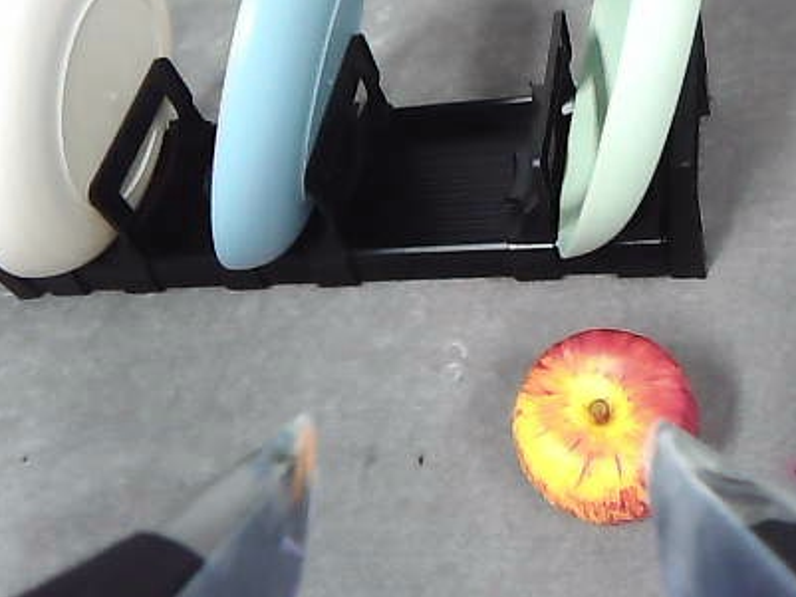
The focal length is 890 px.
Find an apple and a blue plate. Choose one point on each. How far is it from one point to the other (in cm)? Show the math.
Apple: pixel (594, 397), depth ≈ 32.6 cm
Blue plate: pixel (298, 20), depth ≈ 34.4 cm
Offset across the image ≈ 18.1 cm
Depth offset = 34.4 - 32.6 = 1.8 cm
Total distance = √(offset across the image² + depth offset²) = √(18.1² + 1.8²) = 18.2 cm
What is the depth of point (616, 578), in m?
0.35
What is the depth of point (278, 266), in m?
0.47
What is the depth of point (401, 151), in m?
0.52
